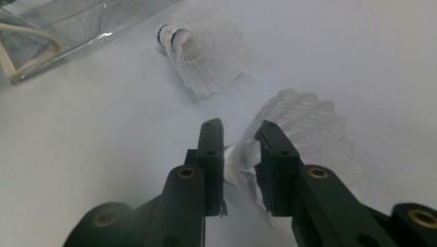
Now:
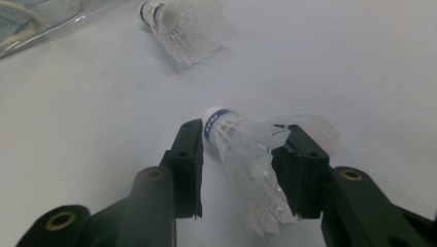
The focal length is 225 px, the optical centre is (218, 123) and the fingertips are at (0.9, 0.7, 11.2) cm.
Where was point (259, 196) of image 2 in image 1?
out of view
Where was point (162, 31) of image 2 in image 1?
[180, 59]
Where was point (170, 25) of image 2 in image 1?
[187, 50]
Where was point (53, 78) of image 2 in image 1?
[71, 104]
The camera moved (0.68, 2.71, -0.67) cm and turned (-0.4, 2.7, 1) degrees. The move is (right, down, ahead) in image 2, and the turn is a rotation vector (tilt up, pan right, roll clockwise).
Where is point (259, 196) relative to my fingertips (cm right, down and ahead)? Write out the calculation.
Match in image 1: out of view, so can't triangulate
Depth ≈ 10.3 cm
Right of the camera = (x - centre x) × depth / focal length = (259 - 218) × 10.3 / 225 = 1.9 cm
Down from the camera = (y - centre y) × depth / focal length = (196 - 123) × 10.3 / 225 = 3.3 cm
Offset = (right, down, depth) - fingertips = (1.9, 3.3, 10.3) - (0.9, 0.7, 11.2) = (1.0, 2.6, -0.9) cm
Between the fingers? no
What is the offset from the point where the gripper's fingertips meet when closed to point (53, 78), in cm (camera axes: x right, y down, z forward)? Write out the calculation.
Match in image 1: (71, 104)
Lens distortion: small
Without the rotation = (71, 104) rotated by (0.4, -2.7, -1) degrees = (55, 105)
Disparity in y = 105 - 78 = 27 px
Pixels from centre = 105 - 123 = -18 px
Depth = (focal length × move down - pixels from centre × move ahead) / disparity = (225 × 2.71 - (-18) × (-0.67)) / 27 = (609.75 - 12.06) / 27 = 597.69 / 27 = 22.1 cm
Right of the camera ≈ -16.4 cm
Down from the camera ≈ -4.4 cm
Offset = (right, down, depth) - fingertips = (-16.4, -4.4, 22.1) - (0.9, 0.7, 11.2) = (-17.3, -5.1, 10.9) cm
Between the fingers? no
